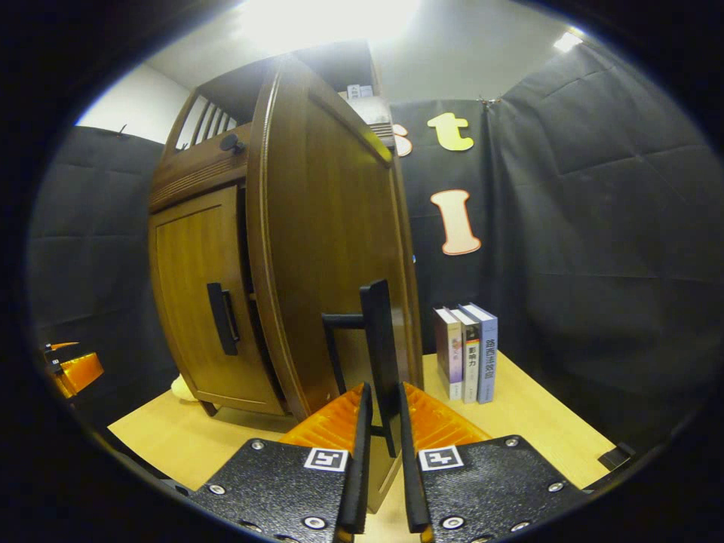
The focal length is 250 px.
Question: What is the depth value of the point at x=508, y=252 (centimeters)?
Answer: Approx. 75.5 cm.

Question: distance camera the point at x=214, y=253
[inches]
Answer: Approx. 12.9 in.

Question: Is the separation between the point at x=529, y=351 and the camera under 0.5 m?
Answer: No.

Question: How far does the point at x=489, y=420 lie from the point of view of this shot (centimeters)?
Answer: Approx. 34.6 cm.

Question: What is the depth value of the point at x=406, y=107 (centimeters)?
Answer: Approx. 86.1 cm.

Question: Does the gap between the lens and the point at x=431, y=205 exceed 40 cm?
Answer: Yes.

